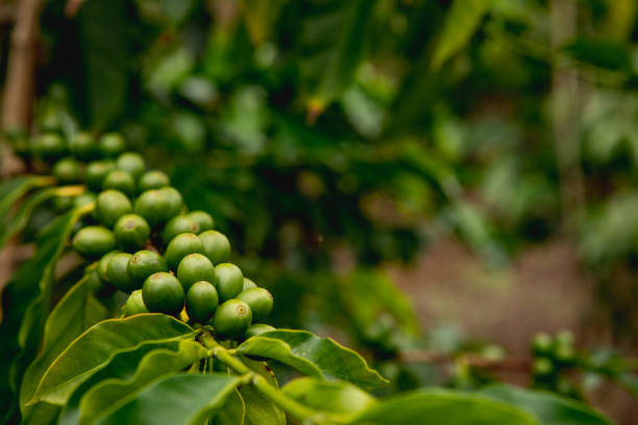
* **the unripe coffee berry located at [163, 294]/the green coffee cherry located at [94, 242] farther from lens:** The green coffee cherry.
* **the glossy green leaf located at [103, 351]/the cluster of green coffee cherries located at [152, 241] farther from lens:** The cluster of green coffee cherries.
* **pixel [235, 316]/pixel [87, 146] farther from lens:** Pixel [87, 146].
